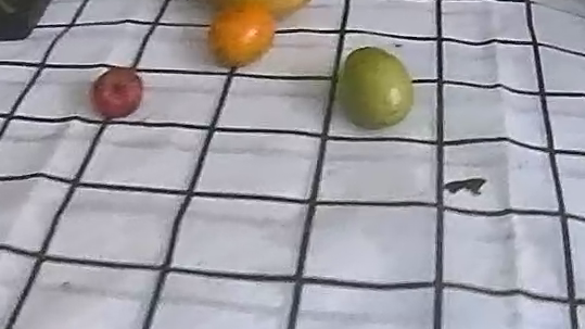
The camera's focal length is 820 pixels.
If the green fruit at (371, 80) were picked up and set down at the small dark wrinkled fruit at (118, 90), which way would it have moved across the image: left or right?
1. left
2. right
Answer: 1
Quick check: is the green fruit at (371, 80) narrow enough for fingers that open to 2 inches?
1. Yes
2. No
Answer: 1
